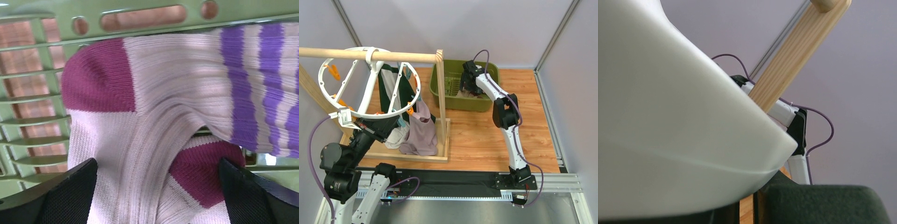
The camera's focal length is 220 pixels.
[request] What is the projected distance from the fingertips to the green basket @ column 151, row 25 along the approach direction?
[reply] Around 2.0 in.
[request] In the approach direction, what's the distance between the fingertips and the socks @ column 151, row 113?
[reply] Around 0.6 in.
